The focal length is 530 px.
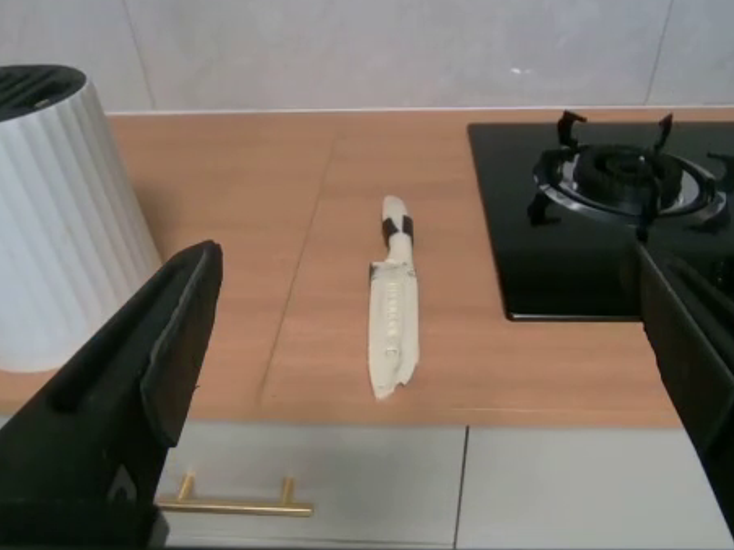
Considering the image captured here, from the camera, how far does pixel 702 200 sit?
573 millimetres

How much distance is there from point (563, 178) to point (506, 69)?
313 mm

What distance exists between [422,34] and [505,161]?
0.292 meters

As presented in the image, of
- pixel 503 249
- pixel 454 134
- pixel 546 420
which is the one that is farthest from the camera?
pixel 454 134

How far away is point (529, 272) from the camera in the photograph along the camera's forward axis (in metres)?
0.496

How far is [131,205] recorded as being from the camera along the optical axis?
0.445 metres

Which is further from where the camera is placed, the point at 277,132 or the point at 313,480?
the point at 277,132

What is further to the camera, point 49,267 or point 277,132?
point 277,132

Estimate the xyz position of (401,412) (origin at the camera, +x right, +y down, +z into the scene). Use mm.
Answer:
(26, 102, 397)

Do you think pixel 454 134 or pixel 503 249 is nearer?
pixel 503 249

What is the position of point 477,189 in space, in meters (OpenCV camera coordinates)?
(0.130, -0.100, 0.617)

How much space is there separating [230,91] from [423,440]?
0.676 meters

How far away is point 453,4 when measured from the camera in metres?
0.783

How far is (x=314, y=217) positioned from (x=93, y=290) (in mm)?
241

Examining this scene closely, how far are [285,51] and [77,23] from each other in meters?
0.325

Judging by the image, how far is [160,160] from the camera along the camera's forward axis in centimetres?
70.9

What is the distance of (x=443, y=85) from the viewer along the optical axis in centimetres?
86.3

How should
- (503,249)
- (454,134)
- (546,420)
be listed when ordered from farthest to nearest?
1. (454,134)
2. (503,249)
3. (546,420)

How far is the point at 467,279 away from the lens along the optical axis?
19.60 inches

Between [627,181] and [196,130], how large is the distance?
58.6 centimetres

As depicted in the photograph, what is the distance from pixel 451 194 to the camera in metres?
0.612

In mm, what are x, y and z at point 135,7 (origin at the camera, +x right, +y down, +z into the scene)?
(-351, -408, 811)

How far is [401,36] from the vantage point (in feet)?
2.682
